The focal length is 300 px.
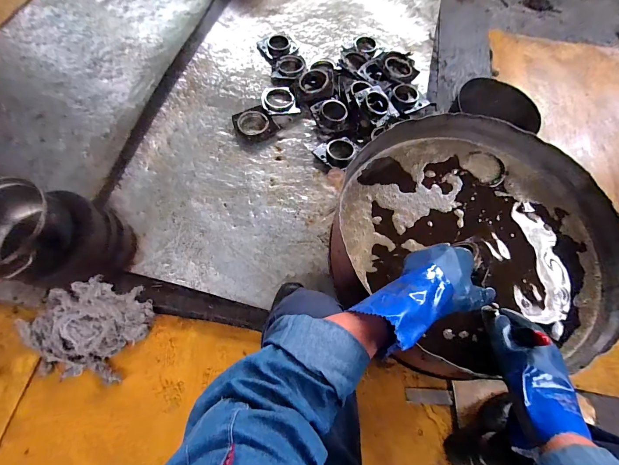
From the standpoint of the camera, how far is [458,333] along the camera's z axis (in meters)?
0.585

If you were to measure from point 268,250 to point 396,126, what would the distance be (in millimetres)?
511

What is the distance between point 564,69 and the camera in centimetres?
133.5

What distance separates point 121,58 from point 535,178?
1.543 meters

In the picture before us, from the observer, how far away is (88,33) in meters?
1.282

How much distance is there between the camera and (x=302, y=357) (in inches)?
12.32

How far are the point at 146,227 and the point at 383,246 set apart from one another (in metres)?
0.756

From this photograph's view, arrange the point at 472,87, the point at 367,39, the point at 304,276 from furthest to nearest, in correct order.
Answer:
1. the point at 367,39
2. the point at 472,87
3. the point at 304,276

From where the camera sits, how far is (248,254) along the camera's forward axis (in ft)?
3.092

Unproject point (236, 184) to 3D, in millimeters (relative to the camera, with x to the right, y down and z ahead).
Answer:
(-257, -168, 1056)

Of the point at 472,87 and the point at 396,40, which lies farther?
the point at 396,40

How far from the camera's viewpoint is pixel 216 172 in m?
1.072

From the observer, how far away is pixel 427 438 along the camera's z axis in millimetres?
786

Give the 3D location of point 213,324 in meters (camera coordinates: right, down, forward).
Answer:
(-0.285, 0.274, 0.876)

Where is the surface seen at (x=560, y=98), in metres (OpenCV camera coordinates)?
(1.054, -0.562, 1.291)

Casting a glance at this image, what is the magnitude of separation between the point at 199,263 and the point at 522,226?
0.865 meters

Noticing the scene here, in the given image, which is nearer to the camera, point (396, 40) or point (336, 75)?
point (336, 75)

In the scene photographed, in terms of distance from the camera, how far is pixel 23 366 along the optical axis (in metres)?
0.827

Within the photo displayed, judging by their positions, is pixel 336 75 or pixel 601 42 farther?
pixel 601 42

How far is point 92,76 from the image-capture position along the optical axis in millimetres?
1209

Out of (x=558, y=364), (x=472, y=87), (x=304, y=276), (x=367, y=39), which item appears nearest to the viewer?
(x=558, y=364)

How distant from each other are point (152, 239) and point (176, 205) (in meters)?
0.141

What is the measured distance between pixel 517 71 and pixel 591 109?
331mm
